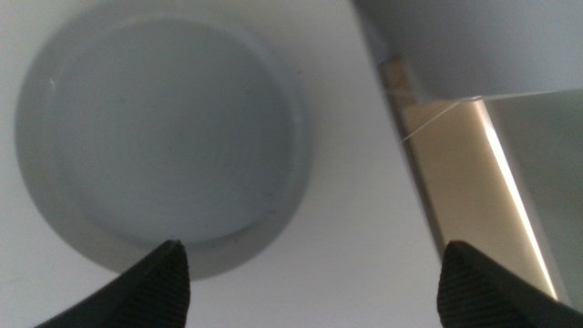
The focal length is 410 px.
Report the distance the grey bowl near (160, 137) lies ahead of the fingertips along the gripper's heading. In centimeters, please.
15.8 cm
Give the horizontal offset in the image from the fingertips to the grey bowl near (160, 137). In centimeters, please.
left by 9.1 cm
